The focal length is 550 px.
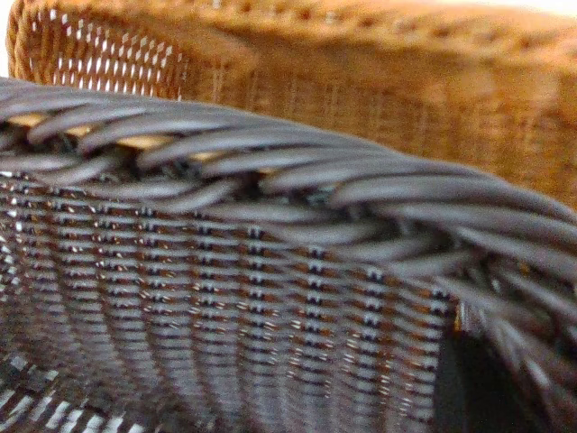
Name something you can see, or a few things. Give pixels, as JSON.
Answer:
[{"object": "brown basket", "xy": [361, 81]}, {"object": "black weave", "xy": [270, 271]}]

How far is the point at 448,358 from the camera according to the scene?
0.113 metres

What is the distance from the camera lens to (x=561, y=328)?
0.350 feet
